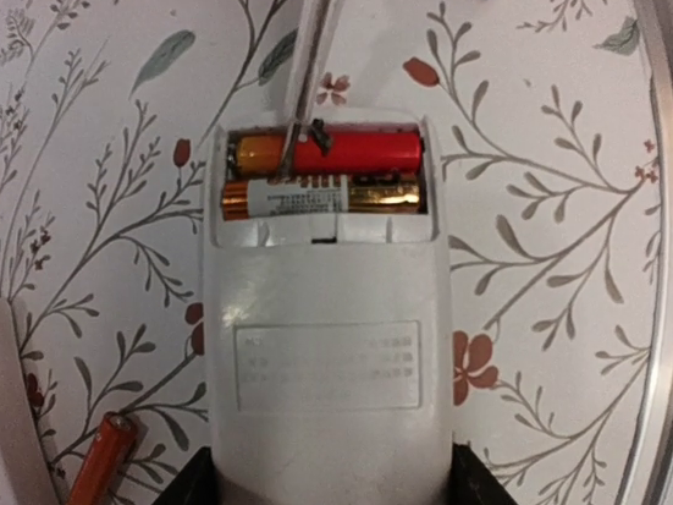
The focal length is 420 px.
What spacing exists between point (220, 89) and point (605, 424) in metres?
0.144

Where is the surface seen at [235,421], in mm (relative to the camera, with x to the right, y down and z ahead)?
(-21, 35, 80)

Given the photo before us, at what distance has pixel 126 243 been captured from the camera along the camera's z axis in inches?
4.21

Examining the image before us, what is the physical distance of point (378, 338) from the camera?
8.2cm

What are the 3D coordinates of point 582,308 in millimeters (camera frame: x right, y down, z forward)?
(65, 15, 97)

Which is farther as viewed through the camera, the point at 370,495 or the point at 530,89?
the point at 530,89

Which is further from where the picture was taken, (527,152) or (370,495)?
(527,152)

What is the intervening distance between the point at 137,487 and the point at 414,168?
11.6cm

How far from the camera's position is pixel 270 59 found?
4.35 inches

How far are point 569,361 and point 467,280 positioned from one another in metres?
0.036

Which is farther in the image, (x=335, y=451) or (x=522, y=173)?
(x=522, y=173)

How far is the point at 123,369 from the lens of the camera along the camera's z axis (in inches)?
4.04

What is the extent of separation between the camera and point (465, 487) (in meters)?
0.074

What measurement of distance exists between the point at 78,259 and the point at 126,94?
0.053m

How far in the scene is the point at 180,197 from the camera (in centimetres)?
10.7

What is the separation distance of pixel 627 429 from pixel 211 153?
0.134 meters

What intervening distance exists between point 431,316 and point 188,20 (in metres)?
0.115

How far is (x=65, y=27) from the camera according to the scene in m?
0.119

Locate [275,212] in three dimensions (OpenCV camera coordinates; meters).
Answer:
(-0.013, -0.009, 0.089)

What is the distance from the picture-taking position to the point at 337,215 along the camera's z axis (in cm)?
8.8

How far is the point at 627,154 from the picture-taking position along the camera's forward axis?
0.101 m
